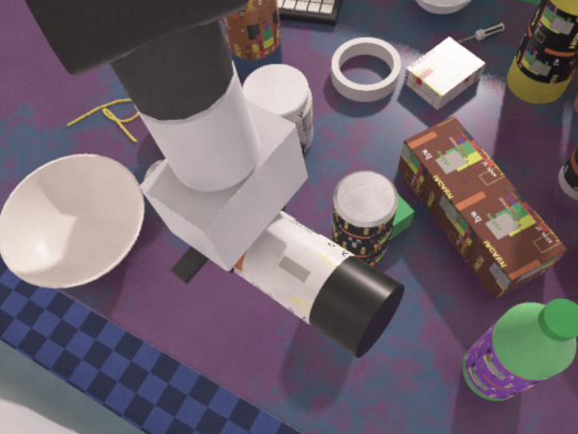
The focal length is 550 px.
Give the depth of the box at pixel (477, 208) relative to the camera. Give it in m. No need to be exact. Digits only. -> 0.61
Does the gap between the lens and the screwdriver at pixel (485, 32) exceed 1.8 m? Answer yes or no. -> no
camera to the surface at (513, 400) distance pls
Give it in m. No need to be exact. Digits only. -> 0.58
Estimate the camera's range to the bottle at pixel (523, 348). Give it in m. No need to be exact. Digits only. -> 0.45
